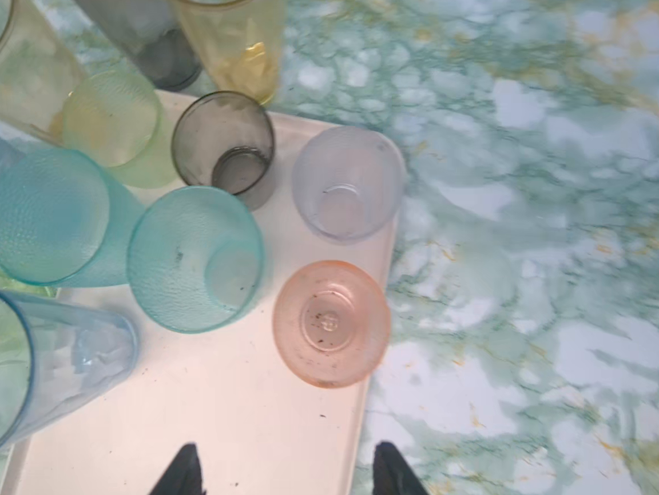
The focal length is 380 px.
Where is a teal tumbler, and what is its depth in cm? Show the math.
Location: (195, 246)
Opposite edges: (190, 186), (202, 331)
Apparent size = √((202 − 190)² + (331 − 186)²) = 145 px
Actual size ≈ 7.8 cm
Distance = focal length × actual size ÷ apparent size = 380 × 7.8 ÷ 145 = 20.4 cm
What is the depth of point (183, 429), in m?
0.311
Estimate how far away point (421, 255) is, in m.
0.321
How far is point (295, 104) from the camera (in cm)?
35.3
